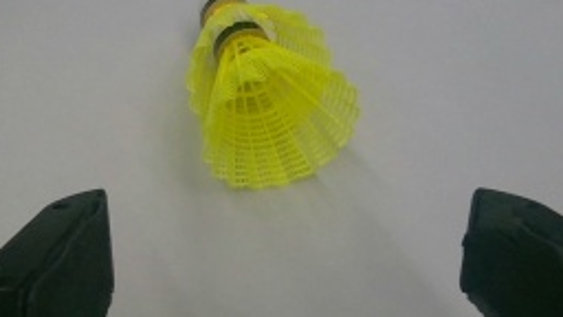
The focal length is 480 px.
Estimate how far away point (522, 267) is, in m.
0.079
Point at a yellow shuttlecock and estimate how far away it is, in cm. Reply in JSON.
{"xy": [273, 102], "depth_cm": 21.7}
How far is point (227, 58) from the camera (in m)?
0.198
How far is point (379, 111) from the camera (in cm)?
23.9
